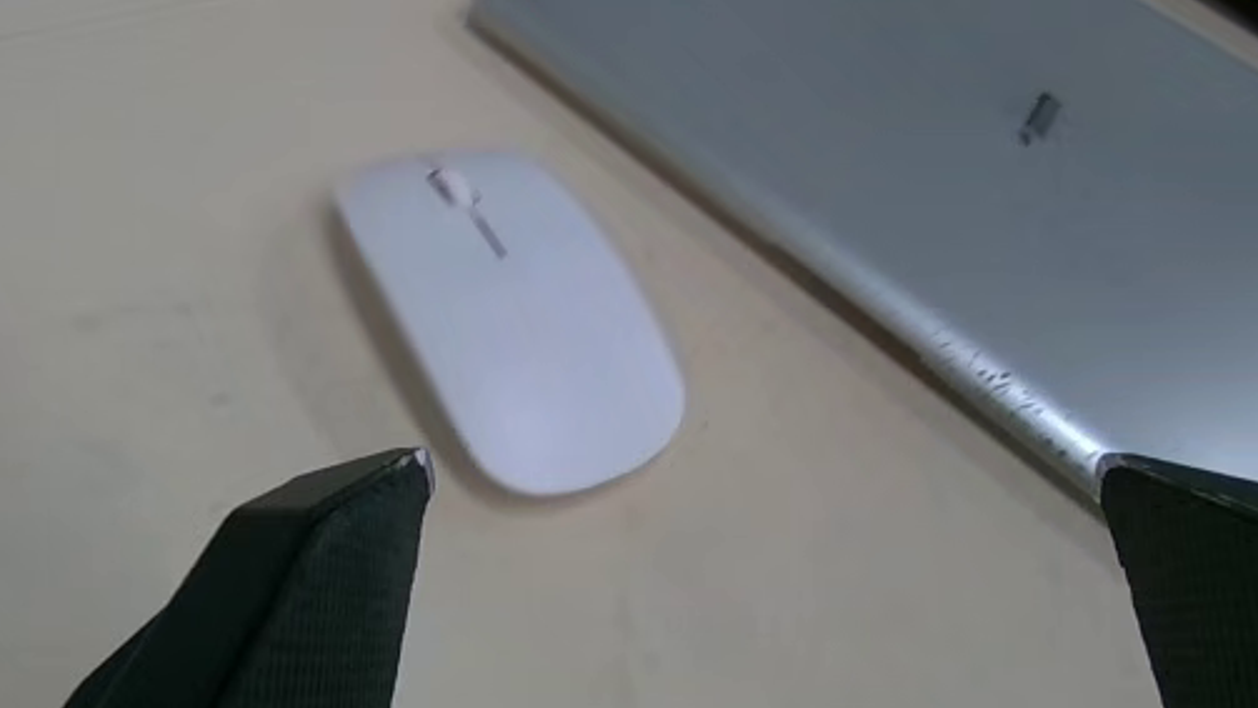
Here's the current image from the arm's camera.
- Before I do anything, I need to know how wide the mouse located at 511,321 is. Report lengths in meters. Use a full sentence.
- The mouse located at 511,321 has a width of 0.052 m.
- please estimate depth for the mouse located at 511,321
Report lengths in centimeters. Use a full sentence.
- The camera is separated from the mouse located at 511,321 by 21.5 cm.
